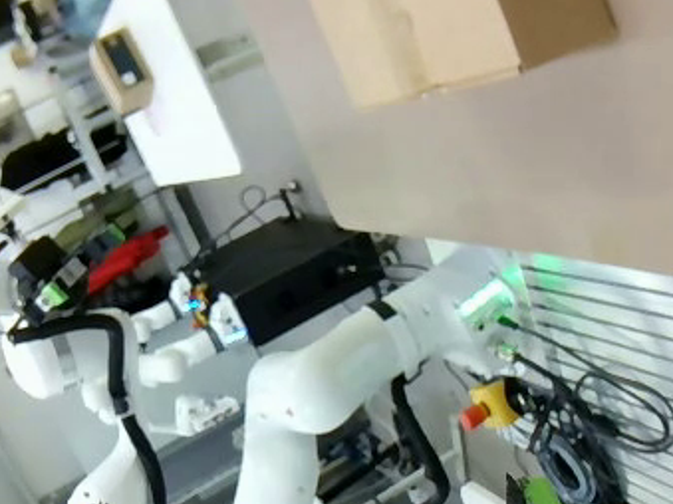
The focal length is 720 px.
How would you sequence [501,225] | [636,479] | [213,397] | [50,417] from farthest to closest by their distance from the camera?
[50,417]
[213,397]
[636,479]
[501,225]

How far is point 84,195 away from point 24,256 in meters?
4.797

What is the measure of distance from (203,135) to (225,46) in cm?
23.2

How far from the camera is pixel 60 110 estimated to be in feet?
16.871

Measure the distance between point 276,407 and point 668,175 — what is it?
1.908 ft

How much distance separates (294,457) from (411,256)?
74.18 inches

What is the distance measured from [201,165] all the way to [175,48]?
0.379 m

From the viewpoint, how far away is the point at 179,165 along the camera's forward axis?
2146 millimetres

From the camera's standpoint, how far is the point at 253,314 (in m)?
2.762

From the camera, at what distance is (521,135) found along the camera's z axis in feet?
2.138

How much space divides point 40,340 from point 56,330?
2.8 centimetres

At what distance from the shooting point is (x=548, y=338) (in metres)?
1.002

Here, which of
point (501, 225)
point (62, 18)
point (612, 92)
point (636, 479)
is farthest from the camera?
point (62, 18)

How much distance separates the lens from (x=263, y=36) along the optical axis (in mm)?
1050

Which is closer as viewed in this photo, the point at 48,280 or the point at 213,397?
the point at 48,280

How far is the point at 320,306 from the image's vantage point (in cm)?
287.2

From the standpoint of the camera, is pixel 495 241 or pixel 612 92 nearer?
pixel 612 92

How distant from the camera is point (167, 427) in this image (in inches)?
111.87

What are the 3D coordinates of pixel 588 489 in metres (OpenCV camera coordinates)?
(0.387, 0.347, 1.007)

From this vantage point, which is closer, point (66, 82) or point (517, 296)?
point (517, 296)

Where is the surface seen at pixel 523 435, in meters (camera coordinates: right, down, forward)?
(0.315, 0.299, 1.151)

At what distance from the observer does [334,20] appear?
640 millimetres

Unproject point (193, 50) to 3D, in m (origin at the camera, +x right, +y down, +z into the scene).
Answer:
(-0.320, -0.468, 1.600)
